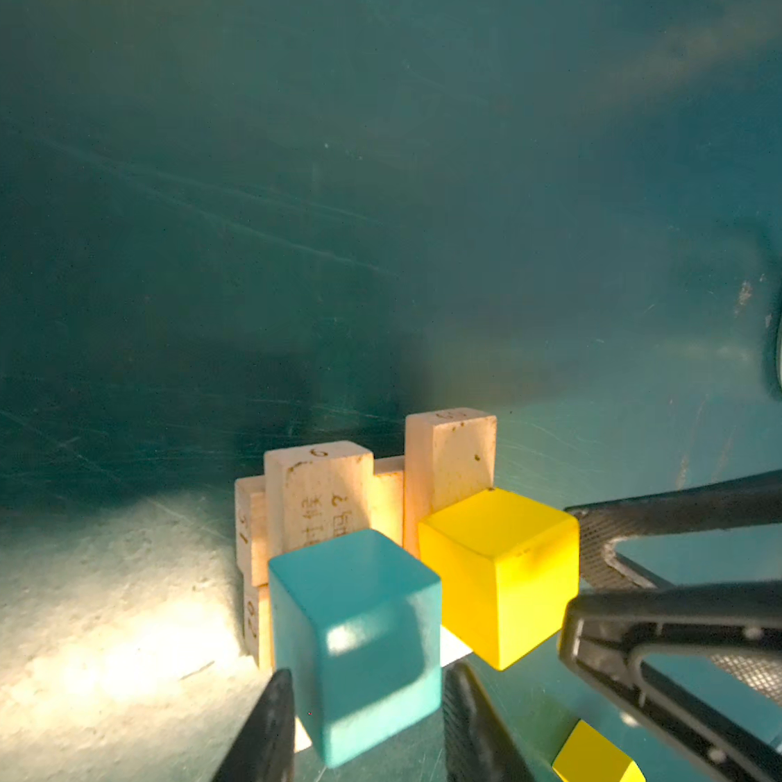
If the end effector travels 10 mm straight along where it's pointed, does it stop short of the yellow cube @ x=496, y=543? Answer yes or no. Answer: Yes.
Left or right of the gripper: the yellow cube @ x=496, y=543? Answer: Right.
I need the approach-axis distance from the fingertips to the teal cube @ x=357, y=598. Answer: About 9 mm.
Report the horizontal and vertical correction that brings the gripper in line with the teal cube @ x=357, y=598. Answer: 1 mm left, 14 mm up.
